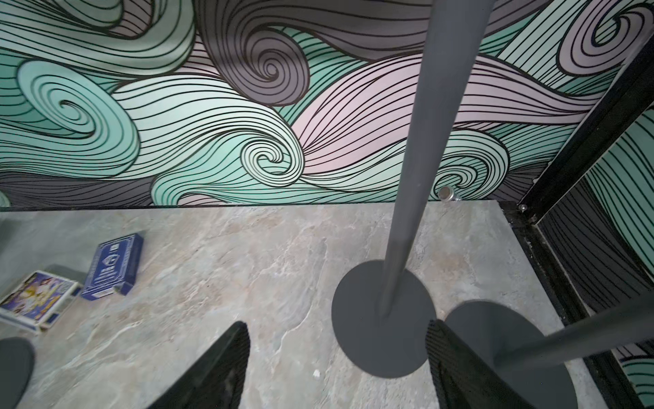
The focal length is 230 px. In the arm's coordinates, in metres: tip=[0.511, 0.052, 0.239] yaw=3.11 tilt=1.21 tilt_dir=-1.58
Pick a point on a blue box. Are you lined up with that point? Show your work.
Blue box: pixel (114, 266)
Going straight down, the gripper lands at: (341, 396)
Offset right in the picture ≈ -0.361 m
Offset up in the picture ≈ 0.148 m
Picture right, in the arm's axes = (cos(yaw), sin(yaw)) = (cos(3.11), sin(3.11)) = (-1.000, 0.032)
Picture up, in the arm's axes = (-sin(yaw), cos(yaw)) = (-0.032, -1.000)
Move = offset right * picture right + offset up * picture up = -0.361 * (-1.000, 0.032) + 0.148 * (-0.032, -1.000) = (0.356, -0.160) m
Goal = tip + move = (0.511, 0.052) + (0.356, -0.160) = (0.867, -0.108) m
Distance to move = sqrt(0.356^2 + (-0.160)^2) = 0.390 m
Lined up (within 0.02 m)? 0.390 >= 0.02, so no
